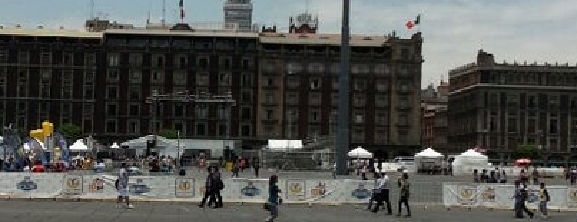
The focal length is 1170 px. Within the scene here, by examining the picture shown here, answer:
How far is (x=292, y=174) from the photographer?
263ft

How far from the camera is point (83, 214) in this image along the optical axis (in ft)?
114

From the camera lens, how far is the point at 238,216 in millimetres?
35499

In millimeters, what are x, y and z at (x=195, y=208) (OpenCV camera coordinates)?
(-3247, 3401, 40862)

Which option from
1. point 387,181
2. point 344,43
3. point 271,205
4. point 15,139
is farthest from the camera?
point 15,139

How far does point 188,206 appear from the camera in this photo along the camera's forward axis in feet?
137

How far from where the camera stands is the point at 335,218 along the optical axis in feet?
119

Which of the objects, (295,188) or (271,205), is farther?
(295,188)

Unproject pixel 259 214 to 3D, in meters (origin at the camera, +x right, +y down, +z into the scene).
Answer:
(-0.92, 3.30, 37.61)

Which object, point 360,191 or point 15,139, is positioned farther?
point 15,139

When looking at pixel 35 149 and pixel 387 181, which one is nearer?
pixel 387 181

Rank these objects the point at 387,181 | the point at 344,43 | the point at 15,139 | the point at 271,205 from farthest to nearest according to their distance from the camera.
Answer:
the point at 15,139
the point at 344,43
the point at 387,181
the point at 271,205

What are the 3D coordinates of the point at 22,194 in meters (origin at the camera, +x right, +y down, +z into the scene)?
(-10.39, 3.25, 45.24)

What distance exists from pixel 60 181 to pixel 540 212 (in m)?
18.2

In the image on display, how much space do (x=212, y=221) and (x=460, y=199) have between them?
674 inches

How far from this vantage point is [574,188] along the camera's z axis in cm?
4865

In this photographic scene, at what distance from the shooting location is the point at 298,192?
153 ft

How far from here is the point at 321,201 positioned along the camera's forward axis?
46.4m

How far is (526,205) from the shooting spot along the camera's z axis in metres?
43.2

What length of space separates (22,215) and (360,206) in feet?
52.7

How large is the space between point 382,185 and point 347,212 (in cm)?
157

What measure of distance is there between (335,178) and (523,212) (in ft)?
30.3

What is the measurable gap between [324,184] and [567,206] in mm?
9695
